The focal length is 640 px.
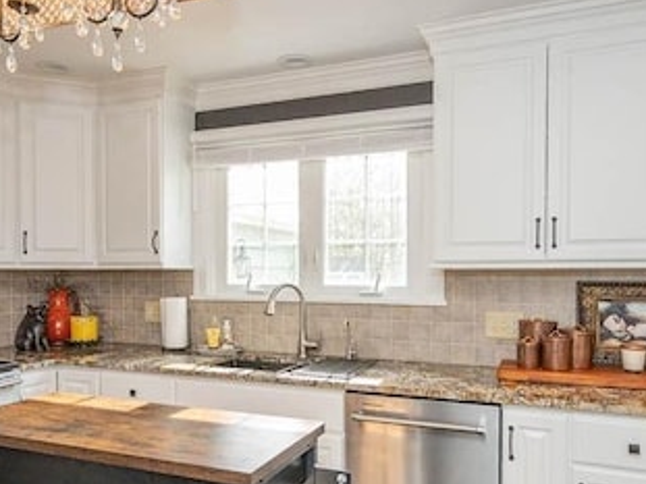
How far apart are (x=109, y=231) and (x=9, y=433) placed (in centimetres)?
212

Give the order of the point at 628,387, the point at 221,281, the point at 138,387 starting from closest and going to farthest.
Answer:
the point at 628,387
the point at 138,387
the point at 221,281

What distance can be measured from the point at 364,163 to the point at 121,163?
136 centimetres

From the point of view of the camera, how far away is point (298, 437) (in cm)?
159

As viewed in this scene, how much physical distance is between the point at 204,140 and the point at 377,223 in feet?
3.67

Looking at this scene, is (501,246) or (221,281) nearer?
(501,246)

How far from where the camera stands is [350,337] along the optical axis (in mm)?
3320

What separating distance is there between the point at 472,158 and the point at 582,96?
19.1 inches

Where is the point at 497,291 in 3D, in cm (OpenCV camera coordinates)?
(83, 25, 308)

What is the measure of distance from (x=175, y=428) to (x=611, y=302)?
82.1 inches

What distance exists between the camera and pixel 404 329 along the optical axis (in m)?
3.24

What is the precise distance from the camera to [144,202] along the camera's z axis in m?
3.51

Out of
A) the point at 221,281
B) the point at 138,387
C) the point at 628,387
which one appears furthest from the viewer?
the point at 221,281

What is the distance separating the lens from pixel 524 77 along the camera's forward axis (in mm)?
2755

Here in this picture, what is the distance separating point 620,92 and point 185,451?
2173 millimetres

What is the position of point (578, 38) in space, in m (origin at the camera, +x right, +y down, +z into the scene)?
(1.02, -0.81, 2.68)

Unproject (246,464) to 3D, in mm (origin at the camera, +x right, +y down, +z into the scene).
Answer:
(-171, 493, 1369)

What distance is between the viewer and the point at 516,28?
109 inches

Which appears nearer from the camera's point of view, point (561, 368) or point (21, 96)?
point (561, 368)

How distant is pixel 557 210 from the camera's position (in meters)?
2.69

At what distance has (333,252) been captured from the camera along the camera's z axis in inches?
135

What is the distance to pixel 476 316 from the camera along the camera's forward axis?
3.10 m
